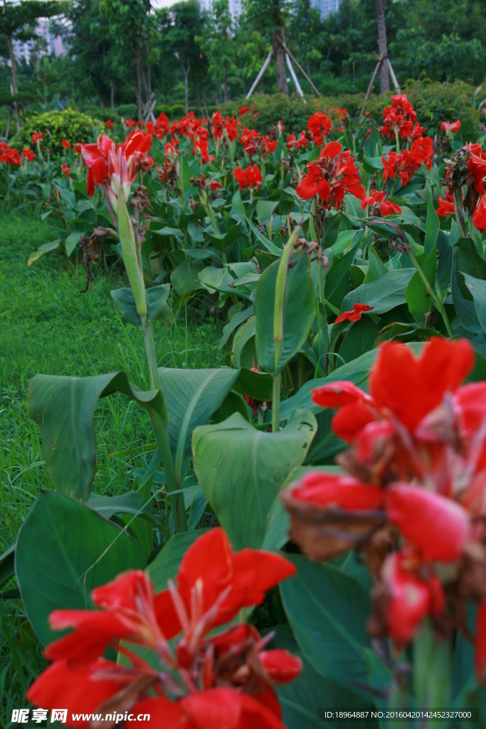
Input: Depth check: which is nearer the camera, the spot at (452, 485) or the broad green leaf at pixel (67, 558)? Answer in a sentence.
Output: Out of the spot at (452, 485) and the broad green leaf at pixel (67, 558), closest to the camera is the spot at (452, 485).
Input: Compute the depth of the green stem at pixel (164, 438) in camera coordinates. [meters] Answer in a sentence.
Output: The camera is separated from the green stem at pixel (164, 438) by 1.49 m.
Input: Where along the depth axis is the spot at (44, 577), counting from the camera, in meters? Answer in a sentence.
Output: In camera coordinates, the spot at (44, 577) has a depth of 1.34 m.
